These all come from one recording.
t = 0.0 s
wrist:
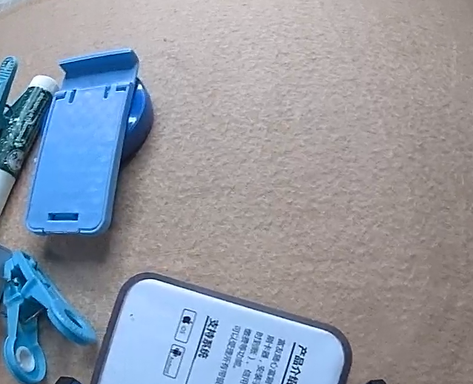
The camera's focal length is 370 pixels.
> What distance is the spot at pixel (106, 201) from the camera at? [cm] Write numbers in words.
thirteen centimetres
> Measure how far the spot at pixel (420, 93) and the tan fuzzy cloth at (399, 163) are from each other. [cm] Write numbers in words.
four centimetres
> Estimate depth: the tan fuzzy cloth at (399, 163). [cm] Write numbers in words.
fourteen centimetres
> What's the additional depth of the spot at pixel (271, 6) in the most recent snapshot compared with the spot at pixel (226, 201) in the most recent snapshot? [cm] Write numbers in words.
five centimetres
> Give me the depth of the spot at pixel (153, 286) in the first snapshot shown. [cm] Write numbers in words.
ten centimetres
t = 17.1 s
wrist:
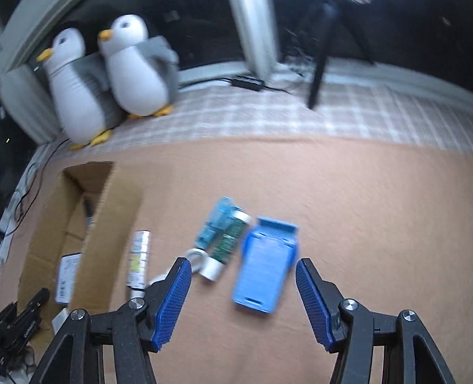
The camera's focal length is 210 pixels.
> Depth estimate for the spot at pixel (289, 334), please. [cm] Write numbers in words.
fifteen centimetres
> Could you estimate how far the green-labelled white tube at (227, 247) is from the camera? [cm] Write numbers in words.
nineteen centimetres
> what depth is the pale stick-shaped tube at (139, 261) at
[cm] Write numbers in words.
twenty-one centimetres
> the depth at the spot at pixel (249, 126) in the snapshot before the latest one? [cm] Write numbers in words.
fifteen centimetres
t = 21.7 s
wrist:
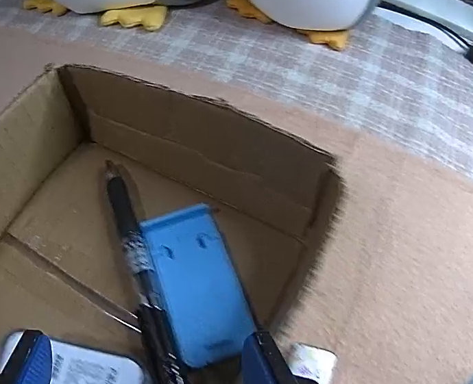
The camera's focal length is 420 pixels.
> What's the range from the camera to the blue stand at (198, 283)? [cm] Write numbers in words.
twenty centimetres
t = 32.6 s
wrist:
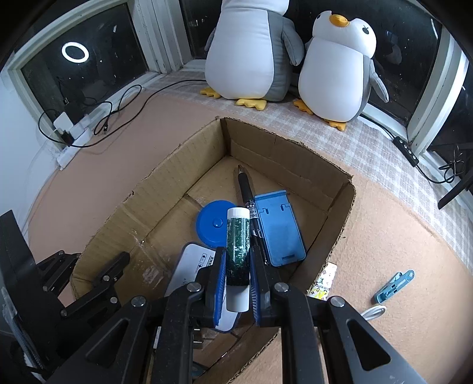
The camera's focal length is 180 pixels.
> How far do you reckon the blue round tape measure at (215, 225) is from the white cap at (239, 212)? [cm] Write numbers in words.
seven centimetres
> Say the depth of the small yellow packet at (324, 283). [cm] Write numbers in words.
fifteen centimetres
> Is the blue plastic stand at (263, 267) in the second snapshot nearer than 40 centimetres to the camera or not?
yes
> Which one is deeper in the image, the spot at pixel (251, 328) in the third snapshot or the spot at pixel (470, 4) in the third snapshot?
the spot at pixel (470, 4) in the third snapshot
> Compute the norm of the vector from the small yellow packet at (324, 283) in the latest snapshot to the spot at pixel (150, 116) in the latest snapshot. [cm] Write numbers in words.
forty-two centimetres
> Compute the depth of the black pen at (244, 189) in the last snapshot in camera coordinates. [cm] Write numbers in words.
twenty centimetres
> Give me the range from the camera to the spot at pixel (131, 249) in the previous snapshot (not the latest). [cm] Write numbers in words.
twenty centimetres
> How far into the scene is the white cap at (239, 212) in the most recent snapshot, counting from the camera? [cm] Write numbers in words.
twelve centimetres
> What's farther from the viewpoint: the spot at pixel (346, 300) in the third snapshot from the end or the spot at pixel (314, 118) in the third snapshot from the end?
the spot at pixel (314, 118) in the third snapshot from the end
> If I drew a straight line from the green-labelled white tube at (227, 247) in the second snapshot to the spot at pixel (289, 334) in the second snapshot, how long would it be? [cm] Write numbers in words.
ten centimetres
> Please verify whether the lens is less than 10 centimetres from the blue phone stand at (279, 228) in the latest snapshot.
no
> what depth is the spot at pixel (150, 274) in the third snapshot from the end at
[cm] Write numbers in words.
twenty-one centimetres
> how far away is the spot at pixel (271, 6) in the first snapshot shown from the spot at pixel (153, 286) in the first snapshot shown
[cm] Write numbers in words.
sixteen centimetres
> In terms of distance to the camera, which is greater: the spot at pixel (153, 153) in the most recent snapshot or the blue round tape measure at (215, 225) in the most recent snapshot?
the spot at pixel (153, 153) in the most recent snapshot
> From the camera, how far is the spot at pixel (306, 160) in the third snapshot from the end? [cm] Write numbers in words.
twenty-four centimetres
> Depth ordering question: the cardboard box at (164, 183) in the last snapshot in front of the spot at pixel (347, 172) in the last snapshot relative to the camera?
yes
